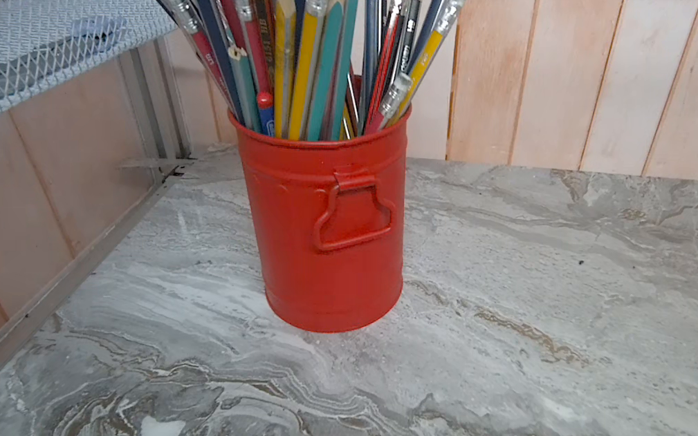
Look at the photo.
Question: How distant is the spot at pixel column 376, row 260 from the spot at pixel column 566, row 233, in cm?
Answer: 18.0 centimeters

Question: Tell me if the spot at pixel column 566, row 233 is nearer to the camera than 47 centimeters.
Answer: yes

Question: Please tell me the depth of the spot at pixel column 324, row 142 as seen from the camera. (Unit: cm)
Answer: 21.7 centimeters

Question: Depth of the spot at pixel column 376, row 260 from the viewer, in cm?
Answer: 26.3 centimeters

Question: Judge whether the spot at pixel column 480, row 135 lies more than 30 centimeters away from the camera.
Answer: yes

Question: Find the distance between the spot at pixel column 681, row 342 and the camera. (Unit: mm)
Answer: 254 millimeters

